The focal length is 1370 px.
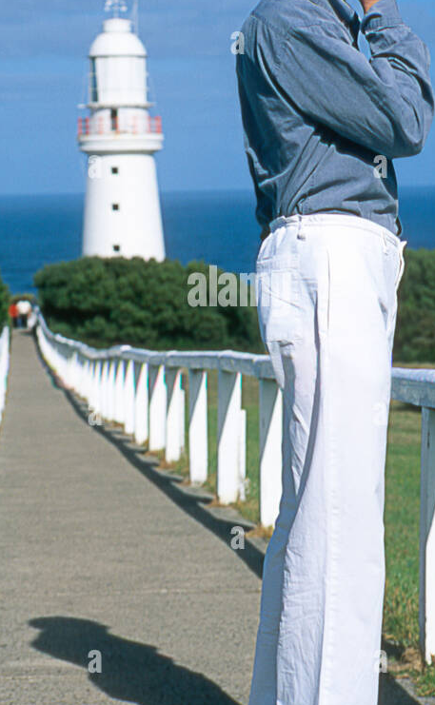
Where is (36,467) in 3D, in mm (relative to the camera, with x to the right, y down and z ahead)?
(-1673, 1065, 12760)

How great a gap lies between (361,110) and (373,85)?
0.07 metres

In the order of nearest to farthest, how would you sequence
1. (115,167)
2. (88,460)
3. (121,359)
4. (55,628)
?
(55,628) < (88,460) < (121,359) < (115,167)

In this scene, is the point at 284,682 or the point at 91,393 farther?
the point at 91,393

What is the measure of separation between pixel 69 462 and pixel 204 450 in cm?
298

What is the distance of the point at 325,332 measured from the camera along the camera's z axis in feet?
10.7

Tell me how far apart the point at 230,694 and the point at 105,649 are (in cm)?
82

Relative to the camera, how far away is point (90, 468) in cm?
1224

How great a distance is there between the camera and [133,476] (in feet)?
37.3

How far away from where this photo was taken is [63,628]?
223 inches

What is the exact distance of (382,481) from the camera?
345 cm

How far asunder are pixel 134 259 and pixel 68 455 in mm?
58737

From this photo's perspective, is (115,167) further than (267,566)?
Yes

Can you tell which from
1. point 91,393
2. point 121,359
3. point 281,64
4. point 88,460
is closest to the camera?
point 281,64

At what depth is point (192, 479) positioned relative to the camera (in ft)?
34.3

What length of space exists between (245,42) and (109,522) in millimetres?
5634

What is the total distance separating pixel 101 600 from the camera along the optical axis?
6210 millimetres

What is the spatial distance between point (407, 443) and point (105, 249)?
189 feet

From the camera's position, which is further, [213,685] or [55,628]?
[55,628]

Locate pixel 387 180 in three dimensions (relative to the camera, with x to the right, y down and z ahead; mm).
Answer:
(426, -431, 3424)

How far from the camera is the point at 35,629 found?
564 centimetres

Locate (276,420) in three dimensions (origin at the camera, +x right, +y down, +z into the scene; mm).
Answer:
(314, 360, 7321)

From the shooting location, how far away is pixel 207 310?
65.1m
